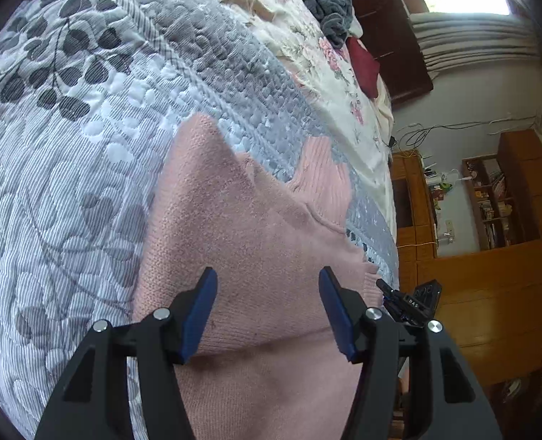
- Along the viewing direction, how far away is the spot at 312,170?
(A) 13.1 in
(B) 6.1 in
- A
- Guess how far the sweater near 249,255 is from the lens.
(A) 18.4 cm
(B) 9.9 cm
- A
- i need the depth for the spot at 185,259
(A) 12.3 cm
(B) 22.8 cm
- A
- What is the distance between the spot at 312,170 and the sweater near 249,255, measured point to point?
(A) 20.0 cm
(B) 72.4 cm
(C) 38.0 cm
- A
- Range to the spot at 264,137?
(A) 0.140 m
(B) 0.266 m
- B
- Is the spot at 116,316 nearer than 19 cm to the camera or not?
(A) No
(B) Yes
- B
